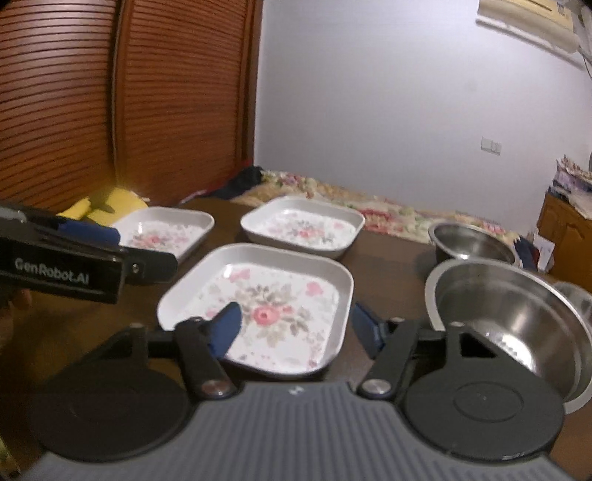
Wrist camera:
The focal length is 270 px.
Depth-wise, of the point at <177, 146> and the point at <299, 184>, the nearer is the point at <177, 146>.
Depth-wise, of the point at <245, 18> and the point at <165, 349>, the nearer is the point at <165, 349>.
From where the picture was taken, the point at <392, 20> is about 1.4 metres away.
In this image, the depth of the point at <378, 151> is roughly 1.9 metres.
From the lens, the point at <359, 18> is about 1.5 metres away.
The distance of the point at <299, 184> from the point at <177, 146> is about 0.7 metres.
